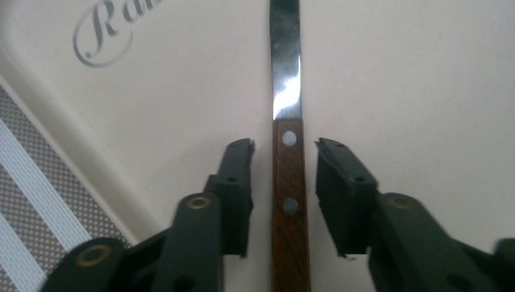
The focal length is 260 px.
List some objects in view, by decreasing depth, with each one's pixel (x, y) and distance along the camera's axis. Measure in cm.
- white tray: [423, 93], 13.0 cm
- wooden handle knife: [290, 263], 10.5 cm

